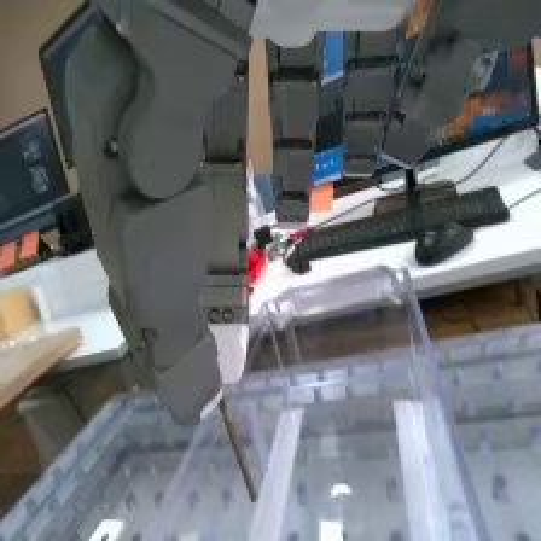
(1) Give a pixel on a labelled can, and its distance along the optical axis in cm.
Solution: I can't find the labelled can in this picture.
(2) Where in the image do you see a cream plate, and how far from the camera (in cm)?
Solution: I can't see the cream plate here.
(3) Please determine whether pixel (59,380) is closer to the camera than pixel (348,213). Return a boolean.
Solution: True
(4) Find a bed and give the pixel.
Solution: I can't answer that: there isn't a bed in the photo.
